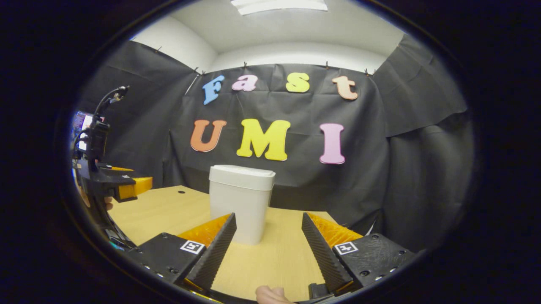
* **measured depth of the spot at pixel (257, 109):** 92.7 cm
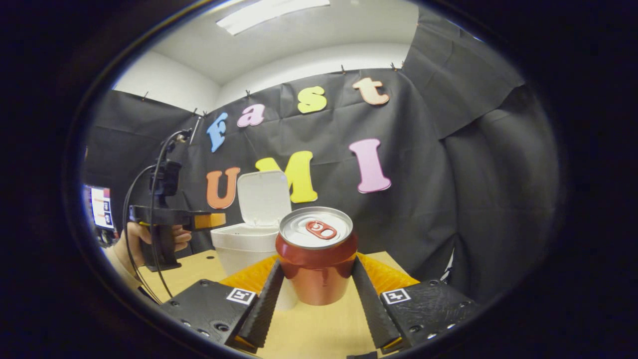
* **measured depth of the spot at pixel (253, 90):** 104.8 cm
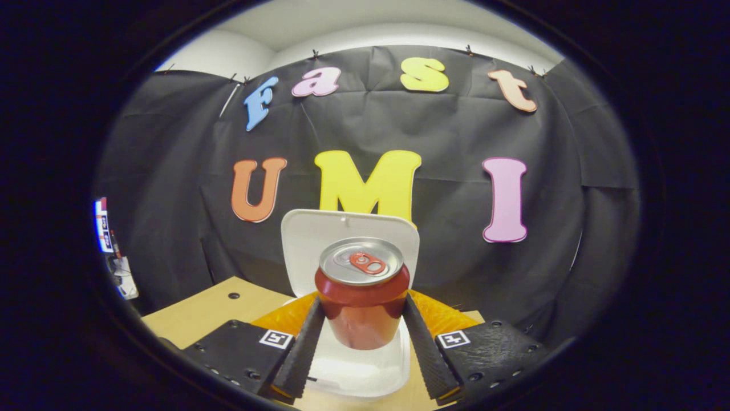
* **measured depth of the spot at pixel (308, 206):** 60.4 cm
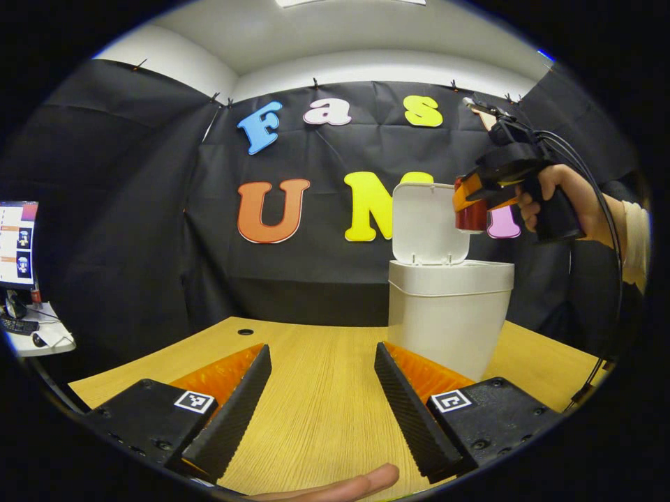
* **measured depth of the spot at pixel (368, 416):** 24.8 cm
